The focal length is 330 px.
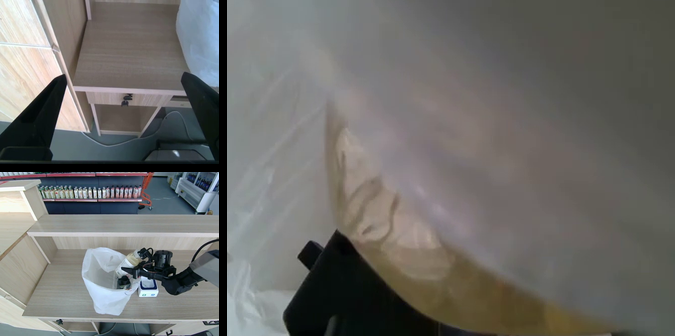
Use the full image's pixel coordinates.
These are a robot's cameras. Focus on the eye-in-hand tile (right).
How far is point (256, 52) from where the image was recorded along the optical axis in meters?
0.202

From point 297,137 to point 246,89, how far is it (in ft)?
0.136

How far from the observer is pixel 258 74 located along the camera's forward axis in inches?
8.14

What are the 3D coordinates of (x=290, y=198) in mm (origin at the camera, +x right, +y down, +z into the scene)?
(-115, 22, 237)

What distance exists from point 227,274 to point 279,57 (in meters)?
0.154

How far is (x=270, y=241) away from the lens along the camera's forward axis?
242 mm

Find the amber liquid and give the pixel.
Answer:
[398, 241]

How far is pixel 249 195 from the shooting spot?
0.228 m

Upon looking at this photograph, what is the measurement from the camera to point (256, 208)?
0.232 m

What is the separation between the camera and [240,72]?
0.660 feet

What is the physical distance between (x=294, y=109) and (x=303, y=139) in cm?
2.1

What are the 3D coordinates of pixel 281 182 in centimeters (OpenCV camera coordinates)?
(-11.9, 1.0, 23.3)

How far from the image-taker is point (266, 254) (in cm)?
24.4

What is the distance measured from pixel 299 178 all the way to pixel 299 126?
0.037 meters

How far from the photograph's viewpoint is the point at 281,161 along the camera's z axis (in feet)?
0.752
